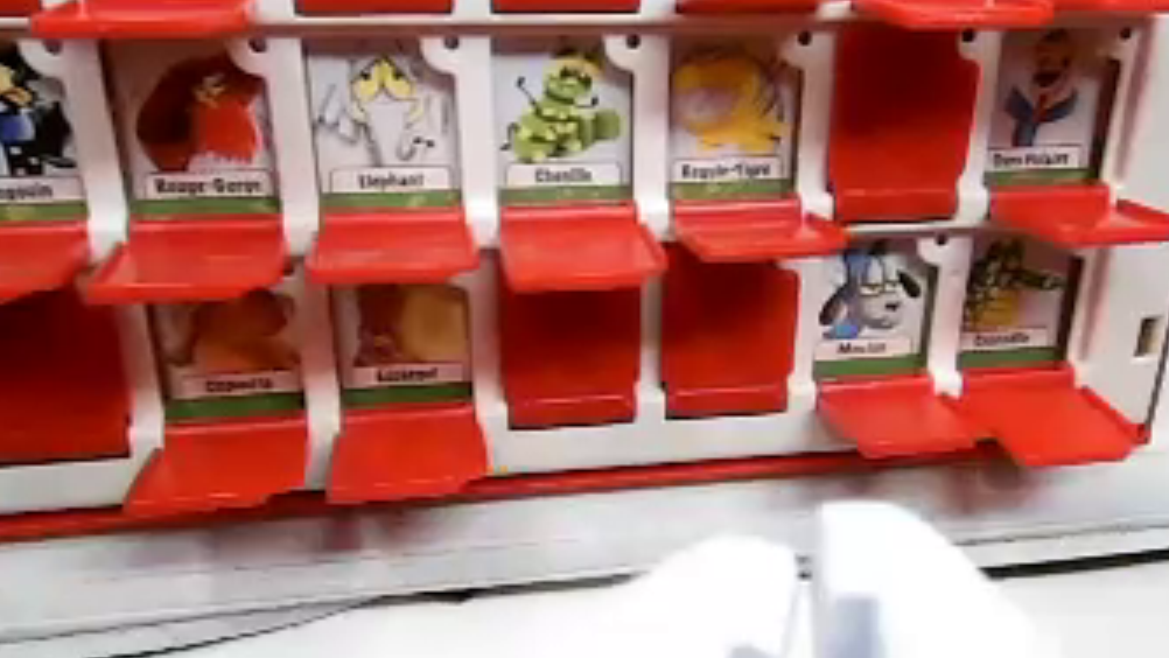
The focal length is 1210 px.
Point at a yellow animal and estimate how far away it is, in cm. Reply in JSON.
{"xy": [726, 99], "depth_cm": 23.1}
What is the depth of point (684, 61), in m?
0.23
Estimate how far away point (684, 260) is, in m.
0.23
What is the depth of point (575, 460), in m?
0.25
